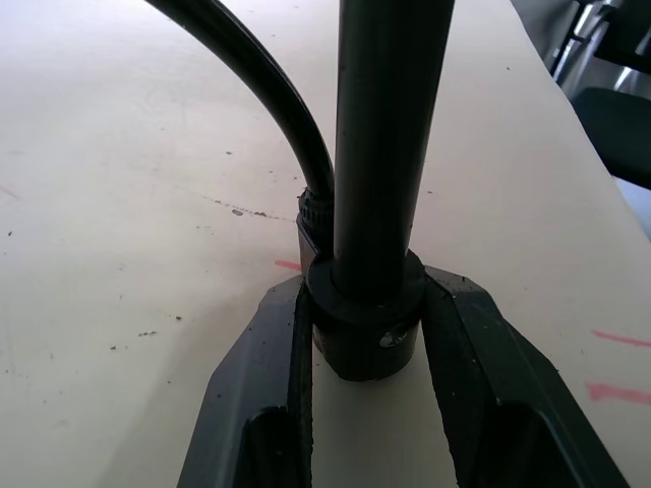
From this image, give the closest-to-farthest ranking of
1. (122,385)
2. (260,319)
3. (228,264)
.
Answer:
(260,319) → (122,385) → (228,264)

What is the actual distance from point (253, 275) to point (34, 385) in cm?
6.0

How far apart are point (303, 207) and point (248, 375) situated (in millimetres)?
43

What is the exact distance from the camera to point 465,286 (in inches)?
3.17

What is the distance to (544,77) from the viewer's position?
29.4cm

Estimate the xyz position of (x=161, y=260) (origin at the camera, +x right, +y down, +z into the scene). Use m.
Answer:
(-0.050, 0.005, 0.121)

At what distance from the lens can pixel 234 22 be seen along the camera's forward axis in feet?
0.217

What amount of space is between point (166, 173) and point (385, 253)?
107mm

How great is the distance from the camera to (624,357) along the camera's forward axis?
0.375ft

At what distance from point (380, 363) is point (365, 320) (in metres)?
0.015

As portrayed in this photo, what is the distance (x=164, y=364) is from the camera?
3.91 inches

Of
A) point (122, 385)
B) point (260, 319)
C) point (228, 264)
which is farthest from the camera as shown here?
point (228, 264)

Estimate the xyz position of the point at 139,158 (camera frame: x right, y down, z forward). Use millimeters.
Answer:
(-73, -34, 156)

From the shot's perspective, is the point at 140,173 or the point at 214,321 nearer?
the point at 214,321

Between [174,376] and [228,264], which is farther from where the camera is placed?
[228,264]

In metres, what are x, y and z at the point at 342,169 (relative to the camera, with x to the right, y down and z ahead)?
(0.003, -0.013, 0.069)

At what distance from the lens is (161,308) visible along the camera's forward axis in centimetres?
11.0

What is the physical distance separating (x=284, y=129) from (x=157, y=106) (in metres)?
0.134

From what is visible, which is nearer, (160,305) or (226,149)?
(160,305)

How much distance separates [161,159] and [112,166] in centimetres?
1.8

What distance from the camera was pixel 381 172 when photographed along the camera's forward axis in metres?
0.065

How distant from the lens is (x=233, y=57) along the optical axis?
6.8 cm

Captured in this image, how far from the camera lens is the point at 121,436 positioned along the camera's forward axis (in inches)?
3.45
